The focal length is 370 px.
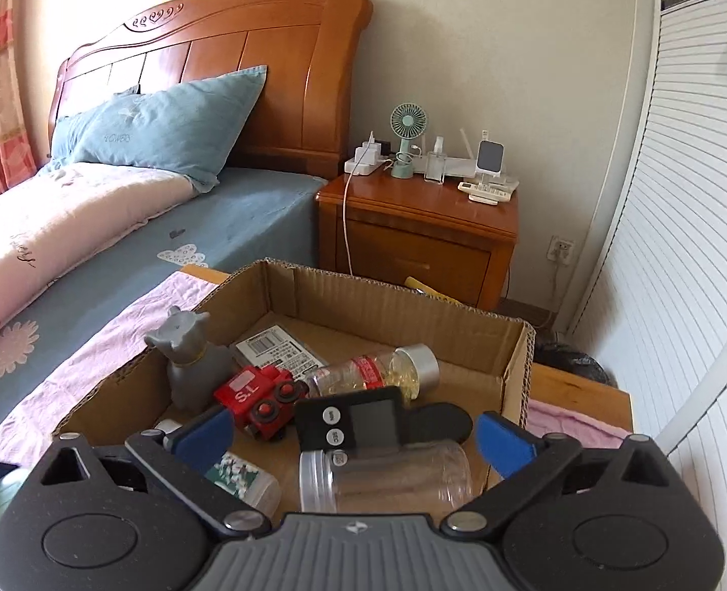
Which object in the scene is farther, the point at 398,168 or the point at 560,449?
the point at 398,168

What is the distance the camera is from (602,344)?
0.888 m

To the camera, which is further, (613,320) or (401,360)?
(613,320)

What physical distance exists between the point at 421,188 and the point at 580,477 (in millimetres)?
921

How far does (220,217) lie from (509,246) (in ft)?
2.101

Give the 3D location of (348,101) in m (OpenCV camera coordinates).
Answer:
(-0.041, -0.550, 0.968)

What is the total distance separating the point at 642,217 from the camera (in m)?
0.756

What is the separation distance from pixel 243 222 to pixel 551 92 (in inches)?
36.39

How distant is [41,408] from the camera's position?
9.95 inches

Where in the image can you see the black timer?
(354, 422)

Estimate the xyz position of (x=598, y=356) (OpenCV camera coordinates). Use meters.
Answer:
(0.653, 0.157, 0.889)

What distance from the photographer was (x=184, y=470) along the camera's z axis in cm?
6.8

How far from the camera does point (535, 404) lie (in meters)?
0.301

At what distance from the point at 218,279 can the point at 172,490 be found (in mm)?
409

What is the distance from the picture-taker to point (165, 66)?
3.495 feet

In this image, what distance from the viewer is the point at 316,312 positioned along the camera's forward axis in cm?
35.4

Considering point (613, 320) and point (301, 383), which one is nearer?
point (301, 383)

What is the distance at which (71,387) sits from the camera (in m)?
0.278
